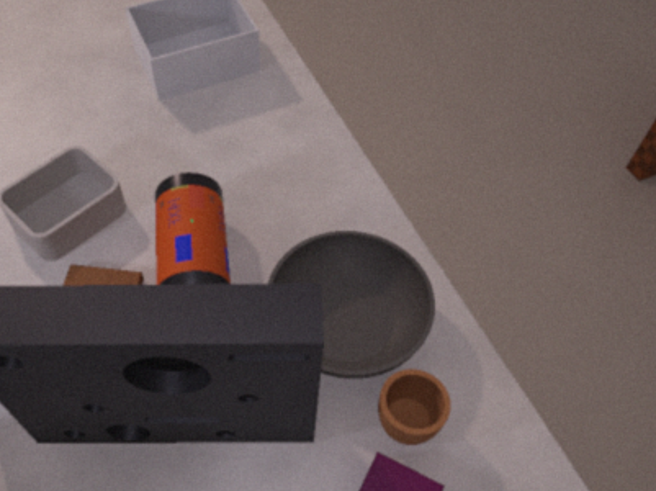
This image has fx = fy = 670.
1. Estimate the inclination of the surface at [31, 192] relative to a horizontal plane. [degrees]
88
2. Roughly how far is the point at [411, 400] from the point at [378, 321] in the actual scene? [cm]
7.3
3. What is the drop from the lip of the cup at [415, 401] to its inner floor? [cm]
3.5
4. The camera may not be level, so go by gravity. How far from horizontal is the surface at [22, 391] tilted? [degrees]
90
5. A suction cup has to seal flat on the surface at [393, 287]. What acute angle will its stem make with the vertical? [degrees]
40
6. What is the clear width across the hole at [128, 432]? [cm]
3.3
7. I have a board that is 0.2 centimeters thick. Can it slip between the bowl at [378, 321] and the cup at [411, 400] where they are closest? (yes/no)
Yes.
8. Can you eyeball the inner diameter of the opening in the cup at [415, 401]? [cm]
4.2
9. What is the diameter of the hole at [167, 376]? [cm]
5.4
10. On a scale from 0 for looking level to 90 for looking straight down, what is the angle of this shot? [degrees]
54
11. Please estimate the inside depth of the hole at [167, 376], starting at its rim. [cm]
1.6
